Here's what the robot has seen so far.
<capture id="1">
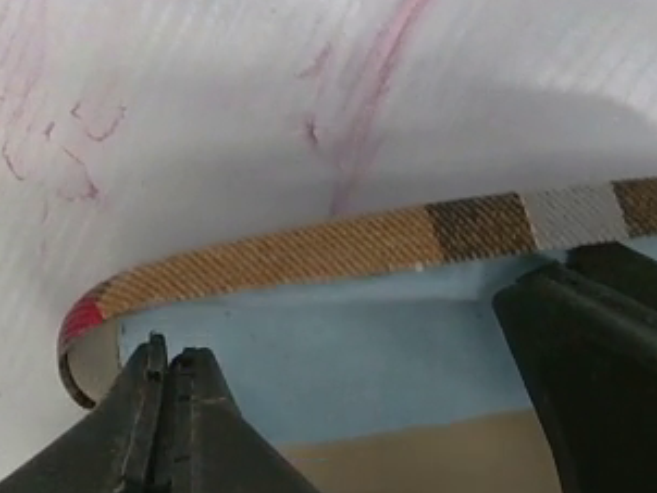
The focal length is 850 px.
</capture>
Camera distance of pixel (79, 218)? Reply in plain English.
The depth is 17.5 cm.
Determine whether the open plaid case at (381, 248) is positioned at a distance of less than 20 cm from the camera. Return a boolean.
True
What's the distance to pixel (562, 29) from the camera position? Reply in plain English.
Around 19.0 cm.
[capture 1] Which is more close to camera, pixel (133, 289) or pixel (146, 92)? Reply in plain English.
Should be pixel (133, 289).
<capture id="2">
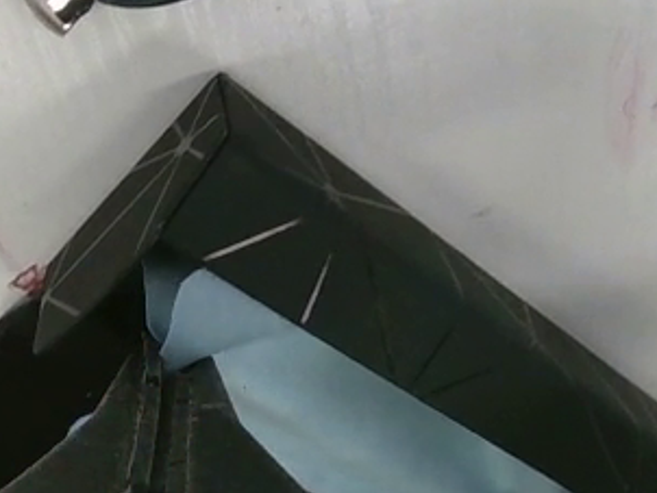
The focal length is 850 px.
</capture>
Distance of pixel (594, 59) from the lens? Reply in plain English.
About 15.9 cm from the camera.
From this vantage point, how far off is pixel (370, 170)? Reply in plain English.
It's about 16.4 cm away.
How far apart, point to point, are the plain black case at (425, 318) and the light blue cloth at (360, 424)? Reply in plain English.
roughly 3.6 cm
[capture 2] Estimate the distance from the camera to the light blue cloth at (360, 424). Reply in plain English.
Depth: 17.7 cm.
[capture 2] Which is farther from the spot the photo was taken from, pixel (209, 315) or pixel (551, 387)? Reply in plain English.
Pixel (551, 387), by depth.
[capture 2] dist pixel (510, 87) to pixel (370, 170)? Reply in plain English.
2.9 cm or so.
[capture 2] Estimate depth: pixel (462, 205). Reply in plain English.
It's roughly 17.3 cm from the lens.
